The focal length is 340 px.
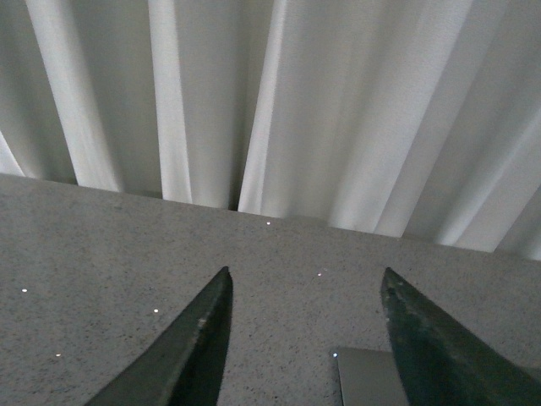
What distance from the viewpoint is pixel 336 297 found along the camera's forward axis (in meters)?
0.441

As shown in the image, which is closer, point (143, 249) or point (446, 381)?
point (446, 381)

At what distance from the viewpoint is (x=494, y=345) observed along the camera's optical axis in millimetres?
409

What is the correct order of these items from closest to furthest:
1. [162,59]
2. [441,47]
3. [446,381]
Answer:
[446,381], [441,47], [162,59]

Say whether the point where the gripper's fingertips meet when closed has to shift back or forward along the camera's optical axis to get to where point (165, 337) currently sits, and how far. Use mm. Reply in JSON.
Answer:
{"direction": "back", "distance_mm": 32}

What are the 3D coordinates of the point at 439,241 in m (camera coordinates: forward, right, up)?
(0.579, 0.291, -0.057)

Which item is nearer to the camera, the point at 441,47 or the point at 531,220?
the point at 441,47

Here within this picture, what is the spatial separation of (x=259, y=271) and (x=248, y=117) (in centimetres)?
22.6

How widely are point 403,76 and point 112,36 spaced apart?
37.8 centimetres

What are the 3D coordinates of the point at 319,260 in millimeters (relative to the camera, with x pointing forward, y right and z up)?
(493, 71, -76)

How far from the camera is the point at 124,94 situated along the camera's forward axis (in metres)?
0.487

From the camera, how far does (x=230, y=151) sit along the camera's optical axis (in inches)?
20.26

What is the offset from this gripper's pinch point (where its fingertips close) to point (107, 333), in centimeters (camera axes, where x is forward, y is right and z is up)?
(25.1, -18.0, -11.0)

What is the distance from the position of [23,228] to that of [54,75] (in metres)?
0.213

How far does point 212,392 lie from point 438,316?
0.056 metres

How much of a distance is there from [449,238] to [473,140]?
16.9 centimetres

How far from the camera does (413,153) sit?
0.461 metres

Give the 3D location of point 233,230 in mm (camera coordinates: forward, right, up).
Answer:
(522, -56, -34)

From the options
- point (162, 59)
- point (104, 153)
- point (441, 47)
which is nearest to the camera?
point (441, 47)

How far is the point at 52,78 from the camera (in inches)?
17.73

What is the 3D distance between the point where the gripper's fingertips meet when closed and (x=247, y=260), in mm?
376

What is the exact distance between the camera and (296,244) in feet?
1.693

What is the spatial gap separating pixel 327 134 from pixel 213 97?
6.97 inches

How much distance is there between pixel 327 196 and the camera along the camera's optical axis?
57.4cm

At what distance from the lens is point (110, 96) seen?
47.9cm

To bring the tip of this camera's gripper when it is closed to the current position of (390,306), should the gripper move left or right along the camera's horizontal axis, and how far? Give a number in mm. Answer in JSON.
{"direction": "right", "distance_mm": 23}

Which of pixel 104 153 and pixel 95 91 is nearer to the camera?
pixel 95 91
